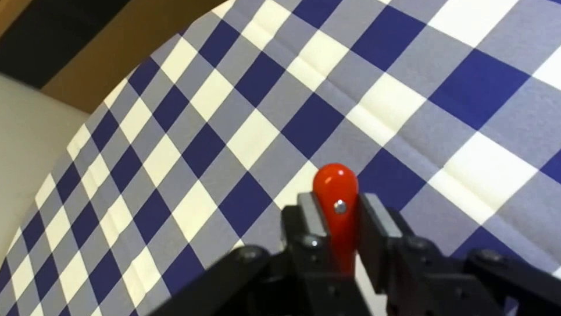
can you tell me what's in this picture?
a black gripper is holding a shiny red object with a rounded end over a blue and white checkered tablecloth.
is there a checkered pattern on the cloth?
yes, it's checkered
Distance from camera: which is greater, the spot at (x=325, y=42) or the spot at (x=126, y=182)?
the spot at (x=126, y=182)
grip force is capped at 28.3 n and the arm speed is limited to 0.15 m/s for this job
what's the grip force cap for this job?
28.3 n
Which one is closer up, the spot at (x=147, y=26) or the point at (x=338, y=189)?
the point at (x=338, y=189)
